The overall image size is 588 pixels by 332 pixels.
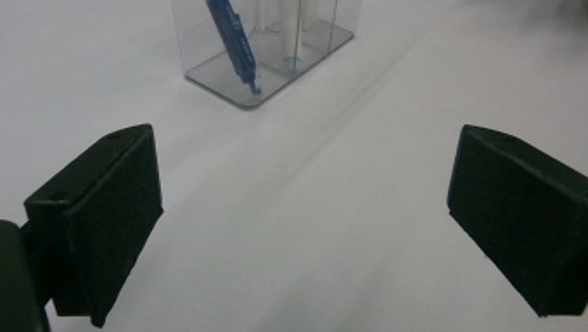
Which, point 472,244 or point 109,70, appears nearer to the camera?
point 472,244

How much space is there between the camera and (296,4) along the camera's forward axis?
0.204 metres

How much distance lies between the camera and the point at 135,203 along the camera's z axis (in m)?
0.086

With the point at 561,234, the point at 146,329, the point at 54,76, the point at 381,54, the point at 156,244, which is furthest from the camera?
the point at 381,54

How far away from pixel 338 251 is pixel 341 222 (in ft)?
0.051

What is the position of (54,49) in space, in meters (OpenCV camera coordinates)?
(-0.173, -0.085, 0.260)

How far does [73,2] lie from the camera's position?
0.322 meters

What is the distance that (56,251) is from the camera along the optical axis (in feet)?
0.217

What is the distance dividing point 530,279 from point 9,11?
399 millimetres

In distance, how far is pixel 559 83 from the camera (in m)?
0.267

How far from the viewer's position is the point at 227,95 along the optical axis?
22.8 centimetres

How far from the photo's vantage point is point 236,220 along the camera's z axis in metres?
0.165

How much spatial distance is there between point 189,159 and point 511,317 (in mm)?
154

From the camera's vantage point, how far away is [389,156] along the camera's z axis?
7.95 inches

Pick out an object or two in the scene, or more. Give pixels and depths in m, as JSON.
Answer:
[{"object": "blue pen", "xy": [227, 28], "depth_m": 0.193}, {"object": "organiser", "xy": [267, 25], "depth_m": 0.193}]

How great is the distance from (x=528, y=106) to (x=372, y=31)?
0.128 meters

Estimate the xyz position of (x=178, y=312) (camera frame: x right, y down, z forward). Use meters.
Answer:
(-0.042, 0.053, 0.134)

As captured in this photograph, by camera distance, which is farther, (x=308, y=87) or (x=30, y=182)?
(x=308, y=87)
